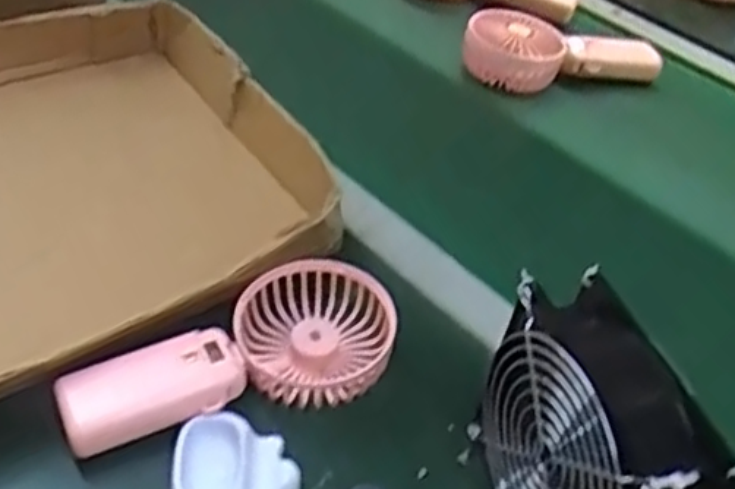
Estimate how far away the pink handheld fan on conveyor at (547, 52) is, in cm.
81.3
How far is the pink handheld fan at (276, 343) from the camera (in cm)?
48.7
